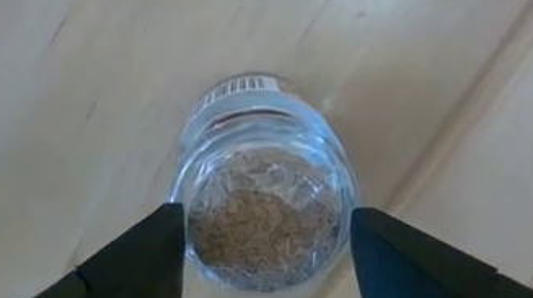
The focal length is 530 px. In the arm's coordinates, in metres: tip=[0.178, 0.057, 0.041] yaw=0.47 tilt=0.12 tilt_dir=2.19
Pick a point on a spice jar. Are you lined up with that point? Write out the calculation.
Spice jar: pixel (266, 189)
Going straight down, the gripper lands at: (270, 227)
Offset right in the picture ≈ -0.001 m
Offset up in the picture ≈ 0.011 m
Picture right, in the arm's axes = (cos(yaw), sin(yaw)) = (cos(0.47), sin(0.47)) = (0.892, 0.453)
Picture up, in the arm's axes = (-sin(yaw), cos(yaw)) = (-0.453, 0.892)
Move = offset right × picture right + offset up × picture up = -0.001 × (0.892, 0.453) + 0.011 × (-0.453, 0.892) = (-0.006, 0.009) m
Target = tip + move = (0.178, 0.057) + (-0.006, 0.009) = (0.172, 0.066) m
Distance to move = √((-0.006)² + 0.009²) = 0.011 m
Lined up (within 0.02 m)? 0.011 < 0.02, so yes
